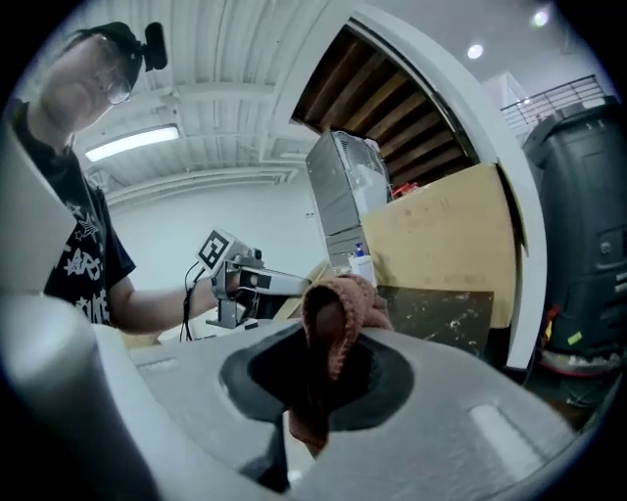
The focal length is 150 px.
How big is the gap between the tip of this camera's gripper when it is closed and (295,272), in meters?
2.71

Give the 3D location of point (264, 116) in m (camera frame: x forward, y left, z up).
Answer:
(1.536, 0.699, 1.738)

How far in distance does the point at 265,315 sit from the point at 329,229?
3.768 feet

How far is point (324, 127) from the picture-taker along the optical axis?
1.64 meters

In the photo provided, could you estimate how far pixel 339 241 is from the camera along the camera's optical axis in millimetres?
1239

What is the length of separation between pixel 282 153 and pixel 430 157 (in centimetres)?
220.0

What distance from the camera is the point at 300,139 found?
1.89m

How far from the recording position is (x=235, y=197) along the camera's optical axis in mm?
2430

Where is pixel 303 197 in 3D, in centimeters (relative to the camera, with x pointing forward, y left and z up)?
(303.0, 28.1, 105.9)

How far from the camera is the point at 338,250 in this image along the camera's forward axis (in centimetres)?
127.0

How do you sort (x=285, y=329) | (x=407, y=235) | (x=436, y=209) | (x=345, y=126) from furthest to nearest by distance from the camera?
1. (x=345, y=126)
2. (x=407, y=235)
3. (x=436, y=209)
4. (x=285, y=329)

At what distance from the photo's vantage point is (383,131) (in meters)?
1.43

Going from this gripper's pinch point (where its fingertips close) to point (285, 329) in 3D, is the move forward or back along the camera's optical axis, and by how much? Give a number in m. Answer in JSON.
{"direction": "back", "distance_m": 0.021}

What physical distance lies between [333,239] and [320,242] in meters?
1.77

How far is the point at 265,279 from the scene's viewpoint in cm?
19.9

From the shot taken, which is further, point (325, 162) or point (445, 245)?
point (325, 162)

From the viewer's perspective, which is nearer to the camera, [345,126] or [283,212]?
[345,126]

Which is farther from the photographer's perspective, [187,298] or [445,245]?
[445,245]

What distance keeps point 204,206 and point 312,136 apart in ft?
6.93

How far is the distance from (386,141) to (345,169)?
4.201 feet

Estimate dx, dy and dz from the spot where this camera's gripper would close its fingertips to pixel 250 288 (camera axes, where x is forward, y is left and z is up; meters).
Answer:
(0.098, 0.091, -0.008)

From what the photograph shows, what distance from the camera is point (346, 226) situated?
113.0 cm

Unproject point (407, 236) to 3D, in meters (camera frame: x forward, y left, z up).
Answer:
(0.478, -0.321, 0.039)

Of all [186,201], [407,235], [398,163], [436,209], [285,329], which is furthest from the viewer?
[186,201]

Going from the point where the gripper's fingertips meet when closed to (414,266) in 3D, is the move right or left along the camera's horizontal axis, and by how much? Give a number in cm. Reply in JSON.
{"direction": "right", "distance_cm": 36.5}

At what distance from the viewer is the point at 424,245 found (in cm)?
43.1

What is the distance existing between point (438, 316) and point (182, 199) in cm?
329.2
